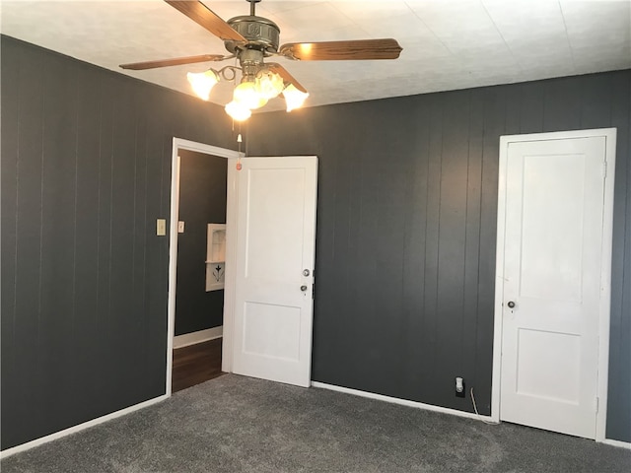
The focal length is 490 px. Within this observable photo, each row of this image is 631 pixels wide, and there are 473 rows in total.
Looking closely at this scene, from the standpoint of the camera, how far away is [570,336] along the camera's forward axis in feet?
10.9

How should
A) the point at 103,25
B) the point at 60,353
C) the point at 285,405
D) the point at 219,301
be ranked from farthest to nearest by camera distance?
the point at 219,301 → the point at 285,405 → the point at 60,353 → the point at 103,25

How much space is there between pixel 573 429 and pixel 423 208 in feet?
6.00

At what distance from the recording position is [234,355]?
452 cm

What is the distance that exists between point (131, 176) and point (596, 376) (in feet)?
11.3

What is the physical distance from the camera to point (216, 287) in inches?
232

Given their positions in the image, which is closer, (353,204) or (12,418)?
(12,418)

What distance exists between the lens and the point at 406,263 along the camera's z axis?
12.7ft

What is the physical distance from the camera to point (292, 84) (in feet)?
7.57

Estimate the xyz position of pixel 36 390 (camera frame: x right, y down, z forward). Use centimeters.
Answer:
(-171, 95, 301)

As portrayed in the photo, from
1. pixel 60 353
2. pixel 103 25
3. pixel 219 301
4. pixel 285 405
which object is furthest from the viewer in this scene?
pixel 219 301

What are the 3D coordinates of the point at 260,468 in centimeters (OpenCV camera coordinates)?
(-31, 133, 281)

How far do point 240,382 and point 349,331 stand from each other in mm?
1061

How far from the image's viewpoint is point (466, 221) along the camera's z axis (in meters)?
3.64

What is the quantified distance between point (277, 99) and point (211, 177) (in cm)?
203

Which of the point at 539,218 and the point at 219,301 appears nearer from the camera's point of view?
the point at 539,218

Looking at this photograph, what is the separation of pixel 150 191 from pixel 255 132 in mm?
1278

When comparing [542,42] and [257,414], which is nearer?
[542,42]

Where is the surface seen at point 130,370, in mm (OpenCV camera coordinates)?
(-1356, 980, 3607)

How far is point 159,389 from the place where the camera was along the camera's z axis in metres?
3.84

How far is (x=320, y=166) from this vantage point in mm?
4242

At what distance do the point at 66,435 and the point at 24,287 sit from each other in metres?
1.02

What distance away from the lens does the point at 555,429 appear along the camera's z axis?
336cm
